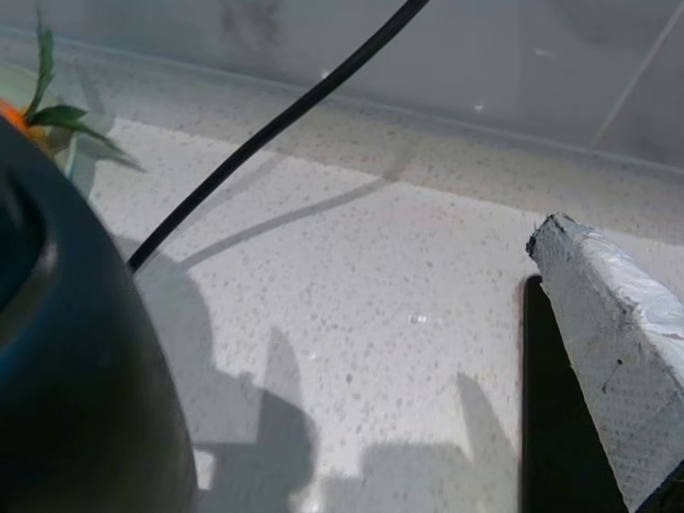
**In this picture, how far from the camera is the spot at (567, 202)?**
15.0 in

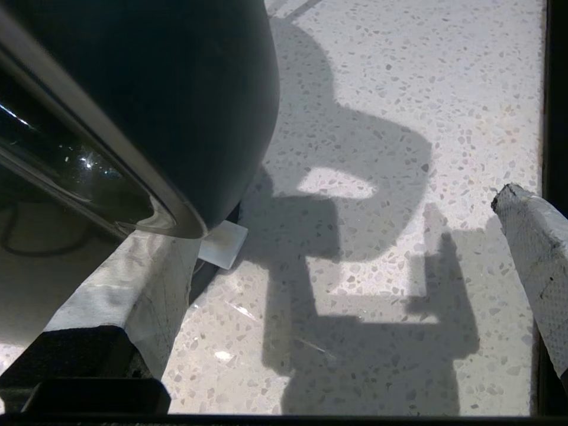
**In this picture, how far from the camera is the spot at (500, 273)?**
6.5 in

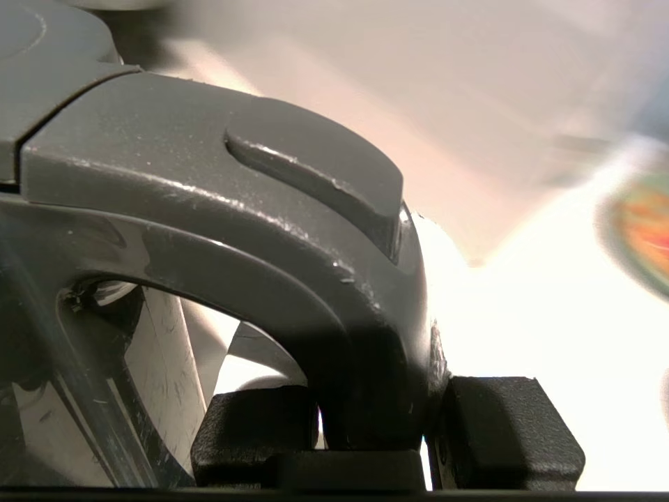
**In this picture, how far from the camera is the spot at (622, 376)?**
16.5 in

